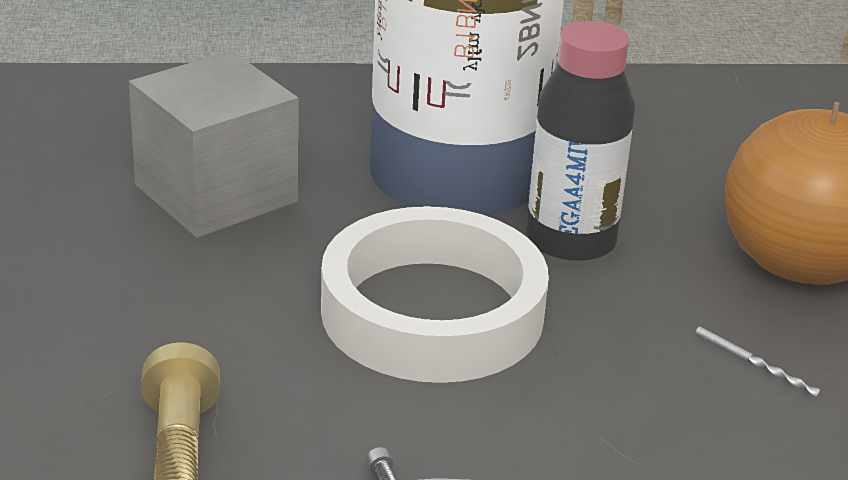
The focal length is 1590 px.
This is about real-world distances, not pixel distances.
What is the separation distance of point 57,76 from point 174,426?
33.0 cm

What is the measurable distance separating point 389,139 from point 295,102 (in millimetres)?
51

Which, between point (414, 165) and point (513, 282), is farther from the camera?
point (414, 165)

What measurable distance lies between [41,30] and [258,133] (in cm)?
182.7

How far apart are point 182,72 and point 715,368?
283 mm

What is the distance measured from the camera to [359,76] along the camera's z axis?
875 mm

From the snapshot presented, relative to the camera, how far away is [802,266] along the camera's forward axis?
2.283ft

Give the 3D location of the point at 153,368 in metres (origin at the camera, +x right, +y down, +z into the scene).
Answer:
(-0.104, 0.050, 0.613)

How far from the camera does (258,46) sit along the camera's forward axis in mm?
2449

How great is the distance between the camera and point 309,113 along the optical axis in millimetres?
838

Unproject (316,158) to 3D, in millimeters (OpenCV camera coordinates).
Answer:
(-54, -41, 799)

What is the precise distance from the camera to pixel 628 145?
0.714 metres

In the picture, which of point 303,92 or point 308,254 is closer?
point 308,254

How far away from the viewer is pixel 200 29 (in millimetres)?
2488

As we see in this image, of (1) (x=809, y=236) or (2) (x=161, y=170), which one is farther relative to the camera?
(2) (x=161, y=170)

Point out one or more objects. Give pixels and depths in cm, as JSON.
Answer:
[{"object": "block", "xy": [214, 142], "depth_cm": 71.4}]

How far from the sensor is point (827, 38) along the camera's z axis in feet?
8.426

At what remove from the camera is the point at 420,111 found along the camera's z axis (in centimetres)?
73.4
